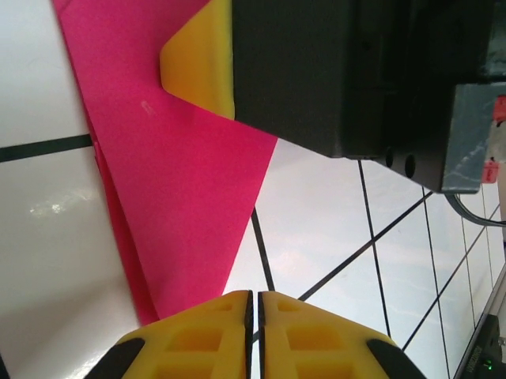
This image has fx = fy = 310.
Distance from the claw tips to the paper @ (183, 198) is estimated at 5.0 centimetres.
